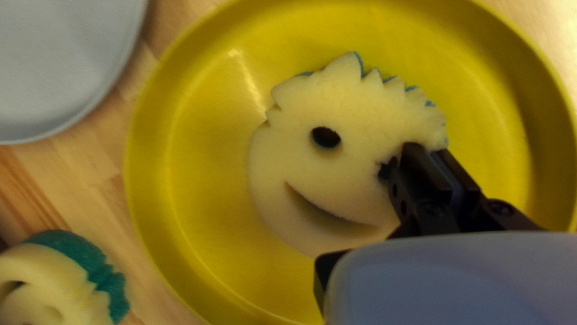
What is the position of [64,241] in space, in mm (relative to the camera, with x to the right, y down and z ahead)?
(-170, 60, 252)

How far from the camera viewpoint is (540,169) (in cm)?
17.6

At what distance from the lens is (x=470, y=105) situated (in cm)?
17.5

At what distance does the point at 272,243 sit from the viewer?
22.8 cm

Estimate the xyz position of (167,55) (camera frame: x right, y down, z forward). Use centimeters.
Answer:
(-6.2, -5.5, 17.3)

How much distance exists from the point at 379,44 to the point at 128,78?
15.1cm

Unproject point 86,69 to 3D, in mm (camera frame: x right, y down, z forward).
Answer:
(-125, -58, 208)

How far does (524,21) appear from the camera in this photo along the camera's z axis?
162 mm

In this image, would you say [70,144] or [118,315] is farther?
[118,315]

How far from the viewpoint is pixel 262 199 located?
18.2 cm

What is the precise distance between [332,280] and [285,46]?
13.9 cm

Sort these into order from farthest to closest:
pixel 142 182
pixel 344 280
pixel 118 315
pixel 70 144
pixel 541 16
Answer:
pixel 118 315 > pixel 70 144 > pixel 142 182 > pixel 541 16 > pixel 344 280

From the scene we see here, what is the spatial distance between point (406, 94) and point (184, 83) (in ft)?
0.40

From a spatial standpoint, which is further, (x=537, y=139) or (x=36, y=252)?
(x=36, y=252)

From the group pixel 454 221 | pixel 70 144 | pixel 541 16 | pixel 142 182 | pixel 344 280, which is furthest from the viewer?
pixel 70 144

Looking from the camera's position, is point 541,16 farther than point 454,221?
Yes

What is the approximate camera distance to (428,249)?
7.6 cm

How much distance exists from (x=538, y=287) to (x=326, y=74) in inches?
4.41

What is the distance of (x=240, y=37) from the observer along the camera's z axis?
0.18 meters

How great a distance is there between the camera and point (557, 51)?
6.44 inches

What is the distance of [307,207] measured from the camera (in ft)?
0.59

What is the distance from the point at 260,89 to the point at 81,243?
18.9 centimetres

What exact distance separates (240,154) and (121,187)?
0.316ft
